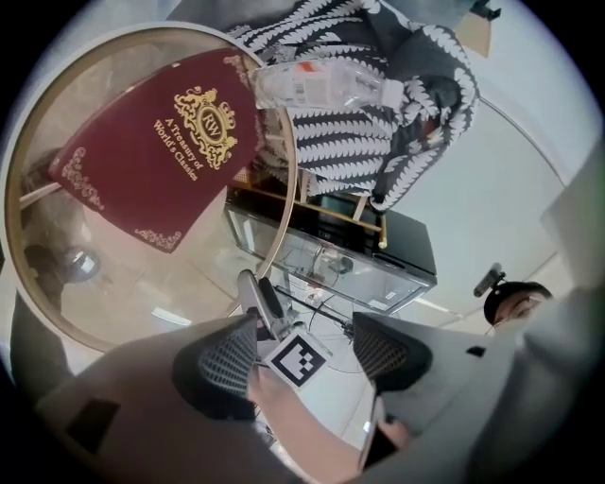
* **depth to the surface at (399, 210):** 91.0 cm
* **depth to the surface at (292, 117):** 33.6 cm
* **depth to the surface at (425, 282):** 42.9 cm
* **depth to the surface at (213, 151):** 13.9 cm
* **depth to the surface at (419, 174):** 29.3 cm
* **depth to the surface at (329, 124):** 33.7 cm
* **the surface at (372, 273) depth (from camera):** 53.4 cm
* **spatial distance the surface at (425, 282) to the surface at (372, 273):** 21.0 cm
